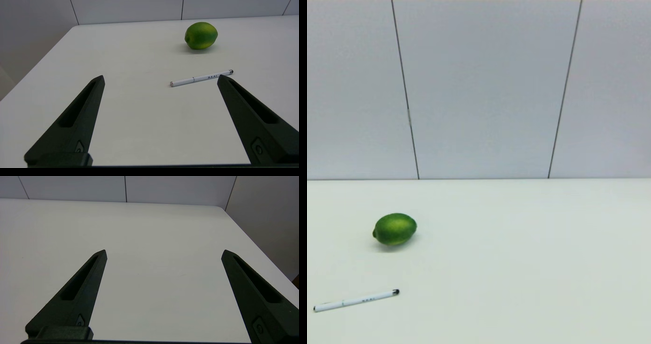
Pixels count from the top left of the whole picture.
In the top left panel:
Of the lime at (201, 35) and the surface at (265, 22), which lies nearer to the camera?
It's the lime at (201, 35).
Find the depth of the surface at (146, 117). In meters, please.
It's 0.241 m away.
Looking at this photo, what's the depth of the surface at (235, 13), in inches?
Its depth is about 23.0 in.
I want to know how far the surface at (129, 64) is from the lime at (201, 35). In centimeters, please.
I get 18.7 cm.
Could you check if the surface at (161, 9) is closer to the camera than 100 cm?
yes
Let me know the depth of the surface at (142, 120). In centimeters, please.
It's roughly 23.6 cm from the lens.
